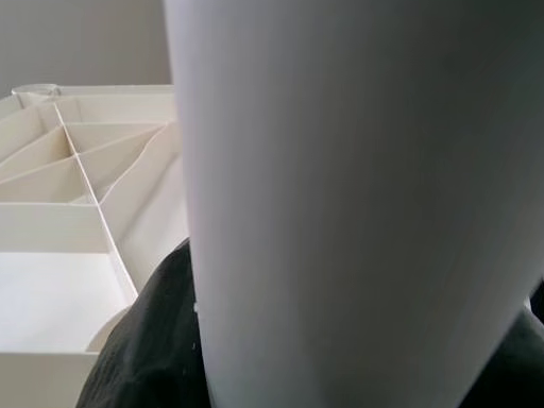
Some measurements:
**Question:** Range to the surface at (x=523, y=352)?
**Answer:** 2.5 inches

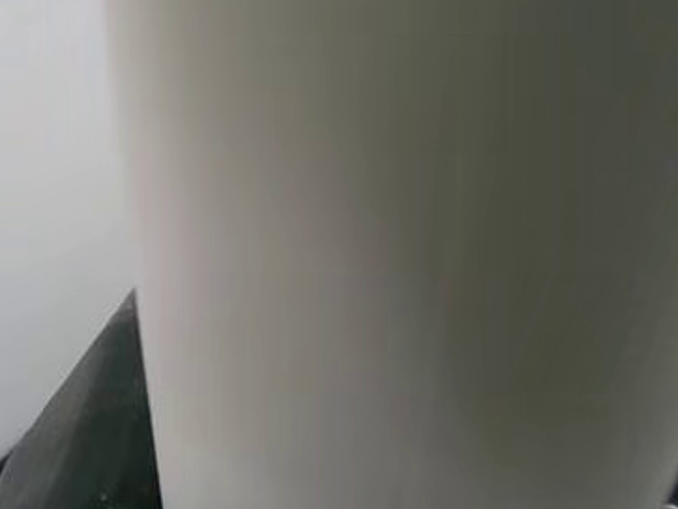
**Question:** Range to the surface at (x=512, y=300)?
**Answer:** 2.2 inches

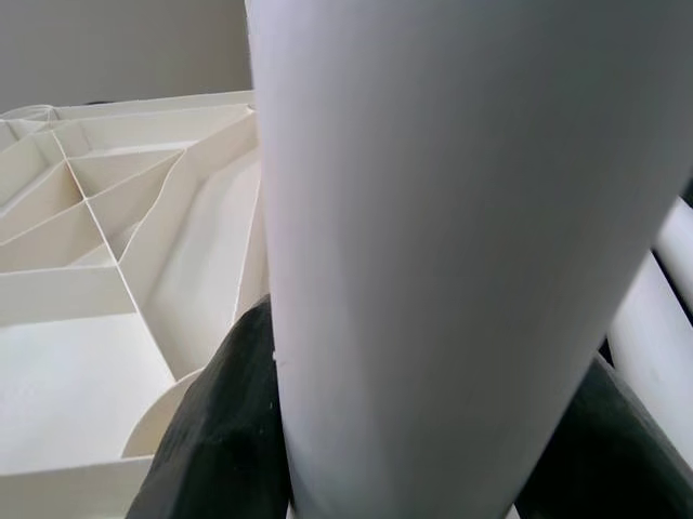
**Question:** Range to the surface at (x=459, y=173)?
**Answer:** 1.7 inches

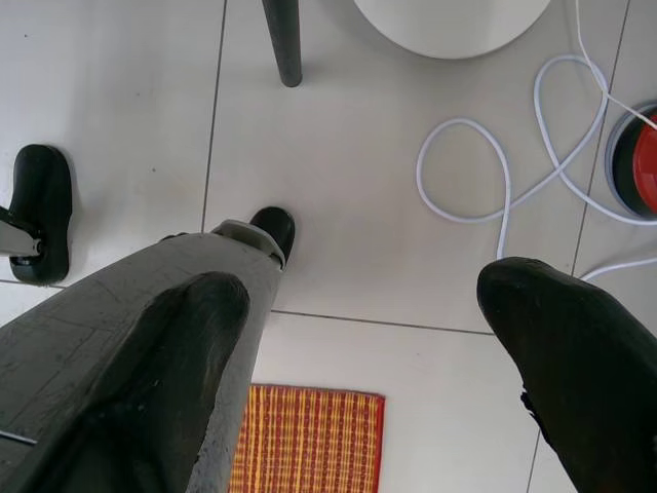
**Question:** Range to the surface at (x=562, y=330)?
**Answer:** 2.9 inches

